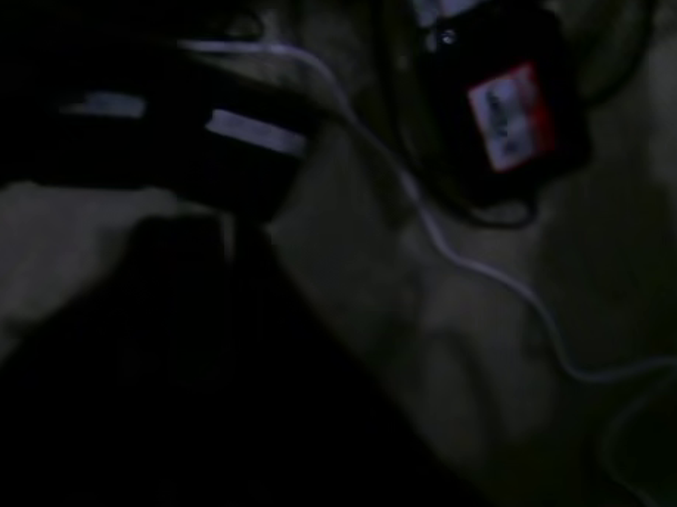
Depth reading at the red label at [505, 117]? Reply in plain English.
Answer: Depth: 0.668 m.
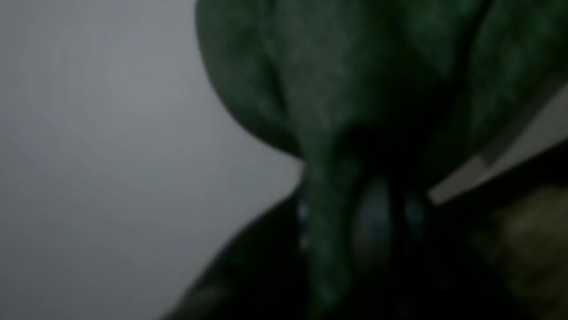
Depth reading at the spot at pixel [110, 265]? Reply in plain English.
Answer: Depth: 0.263 m.
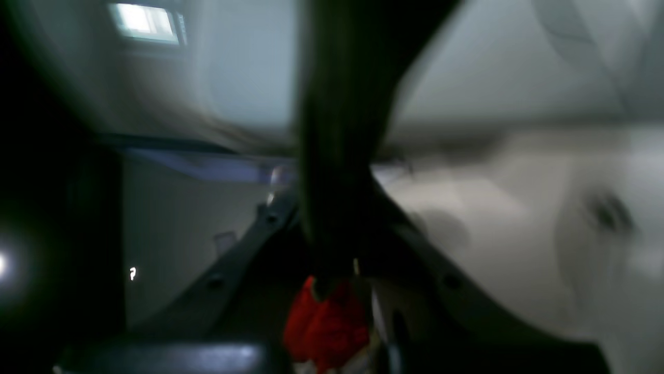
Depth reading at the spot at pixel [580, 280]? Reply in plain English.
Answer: Depth: 0.379 m.
